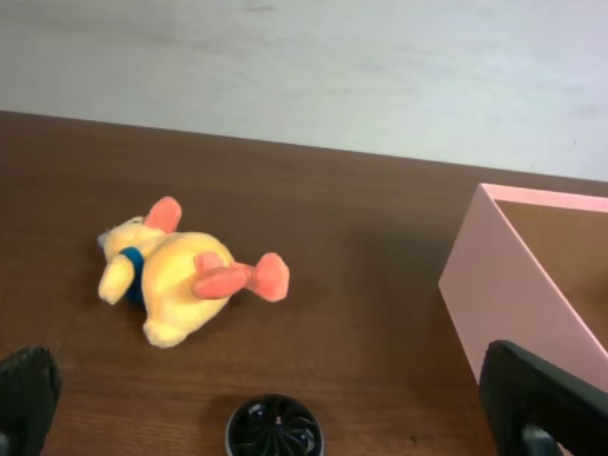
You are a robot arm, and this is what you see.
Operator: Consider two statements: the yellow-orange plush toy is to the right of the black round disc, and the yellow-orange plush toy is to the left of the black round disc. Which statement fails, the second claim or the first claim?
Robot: The first claim
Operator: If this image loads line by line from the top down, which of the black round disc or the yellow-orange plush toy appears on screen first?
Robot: The yellow-orange plush toy
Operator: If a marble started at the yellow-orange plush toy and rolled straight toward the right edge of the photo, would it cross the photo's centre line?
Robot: Yes
